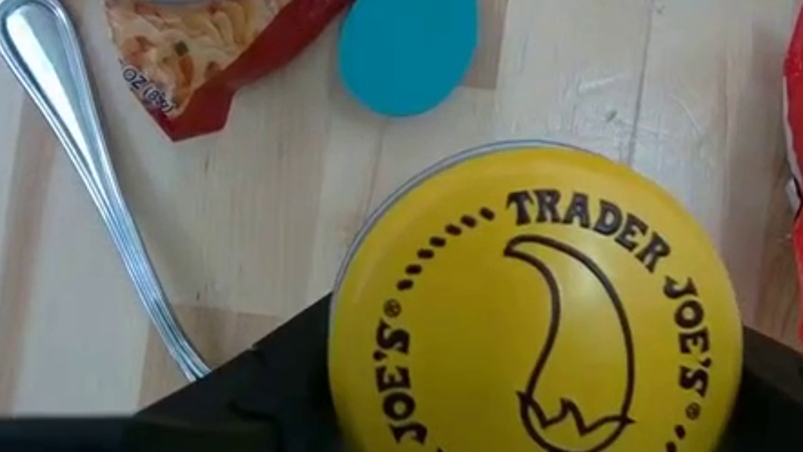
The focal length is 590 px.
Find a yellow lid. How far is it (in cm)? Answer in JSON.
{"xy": [535, 356], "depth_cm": 6.6}
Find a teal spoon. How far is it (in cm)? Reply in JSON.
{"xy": [409, 26], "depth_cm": 16.3}
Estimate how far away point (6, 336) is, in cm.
16.7
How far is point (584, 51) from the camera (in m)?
0.175
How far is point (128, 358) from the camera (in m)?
0.169
